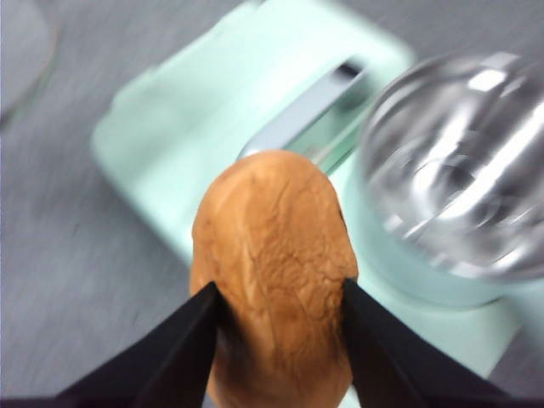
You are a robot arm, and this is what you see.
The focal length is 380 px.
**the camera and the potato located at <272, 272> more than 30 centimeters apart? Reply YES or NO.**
NO

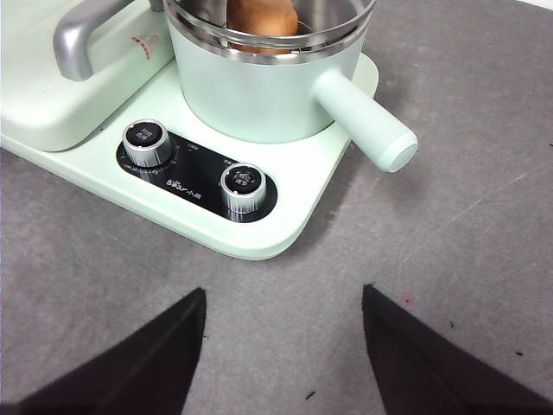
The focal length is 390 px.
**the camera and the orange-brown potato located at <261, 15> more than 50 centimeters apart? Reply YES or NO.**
NO

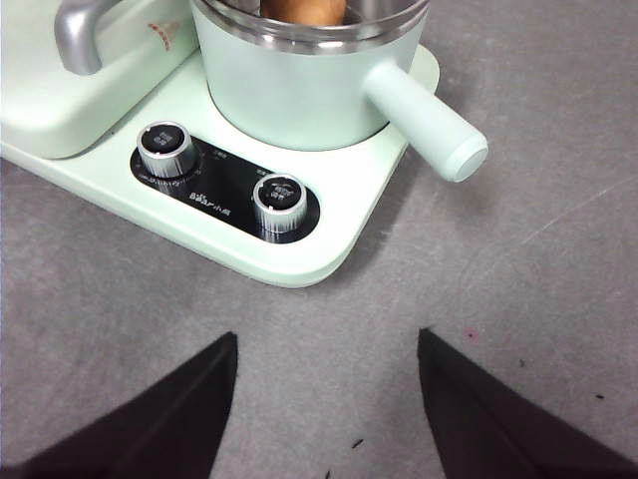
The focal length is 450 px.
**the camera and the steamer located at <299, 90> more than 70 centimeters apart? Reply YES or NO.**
NO

